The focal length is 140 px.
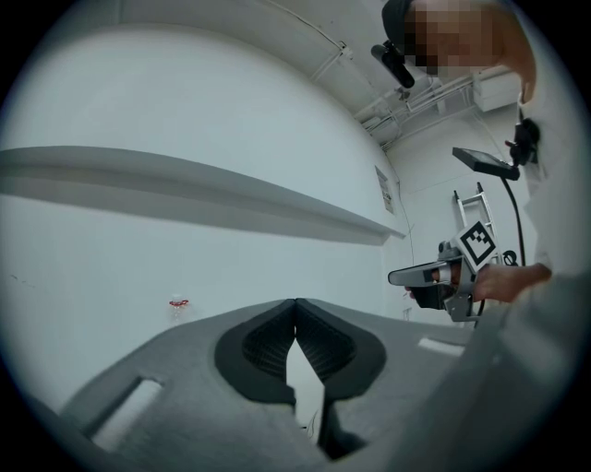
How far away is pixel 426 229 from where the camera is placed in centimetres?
143.5

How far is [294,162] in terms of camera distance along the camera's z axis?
0.543 meters

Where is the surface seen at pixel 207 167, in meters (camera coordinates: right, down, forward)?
(-0.268, -0.210, 0.352)

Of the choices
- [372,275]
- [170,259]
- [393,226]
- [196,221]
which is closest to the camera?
[170,259]

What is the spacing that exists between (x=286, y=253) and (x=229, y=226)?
0.244 meters

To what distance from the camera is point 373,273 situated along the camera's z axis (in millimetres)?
1020

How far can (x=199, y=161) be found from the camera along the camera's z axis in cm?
32.8

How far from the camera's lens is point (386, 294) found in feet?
3.792

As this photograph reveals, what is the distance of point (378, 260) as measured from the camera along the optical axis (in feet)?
3.610

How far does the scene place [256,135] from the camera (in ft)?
1.487

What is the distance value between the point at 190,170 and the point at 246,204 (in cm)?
21.6

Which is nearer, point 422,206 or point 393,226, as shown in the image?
point 393,226

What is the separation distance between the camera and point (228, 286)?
0.412 m

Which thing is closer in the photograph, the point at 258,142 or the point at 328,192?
the point at 258,142

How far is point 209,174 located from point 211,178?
0.64 inches

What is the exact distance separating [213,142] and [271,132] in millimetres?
256

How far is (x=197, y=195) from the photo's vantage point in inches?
15.13

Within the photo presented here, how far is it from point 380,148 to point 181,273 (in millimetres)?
2518

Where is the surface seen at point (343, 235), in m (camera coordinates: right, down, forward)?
(0.279, -0.009, 0.814)

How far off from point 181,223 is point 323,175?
622mm

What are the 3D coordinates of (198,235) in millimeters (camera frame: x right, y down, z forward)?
(-302, -5, 376)

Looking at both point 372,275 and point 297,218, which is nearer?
point 297,218

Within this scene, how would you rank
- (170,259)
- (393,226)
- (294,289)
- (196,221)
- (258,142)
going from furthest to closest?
1. (393,226)
2. (294,289)
3. (258,142)
4. (196,221)
5. (170,259)
